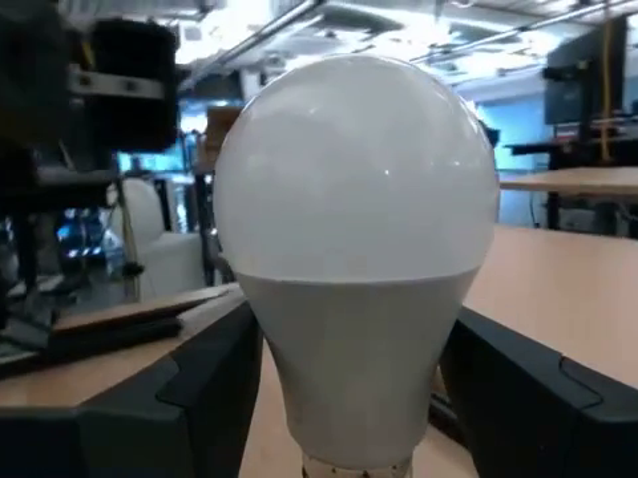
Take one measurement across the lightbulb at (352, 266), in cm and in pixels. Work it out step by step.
True size ≈ 4.5 cm
Edge pixels: (230, 266), (480, 266)
Size in the image = 480 - 230 = 250 px
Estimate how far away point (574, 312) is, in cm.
52.8
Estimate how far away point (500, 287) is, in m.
0.639
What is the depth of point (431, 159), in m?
0.070
